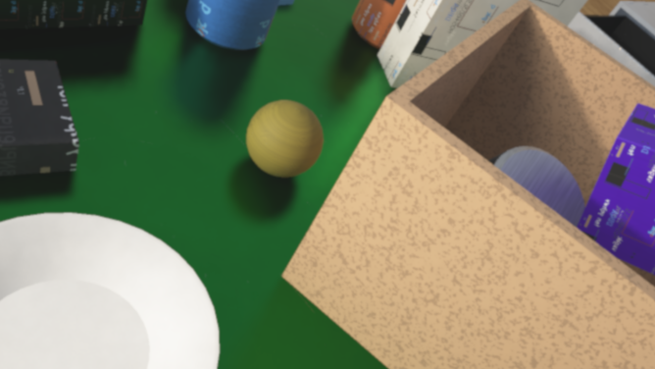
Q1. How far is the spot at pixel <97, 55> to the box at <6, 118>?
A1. The distance is about 5.3 inches.

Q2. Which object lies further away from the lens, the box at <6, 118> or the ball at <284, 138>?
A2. Probably the ball.

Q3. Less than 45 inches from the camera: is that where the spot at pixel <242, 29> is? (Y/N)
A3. Y

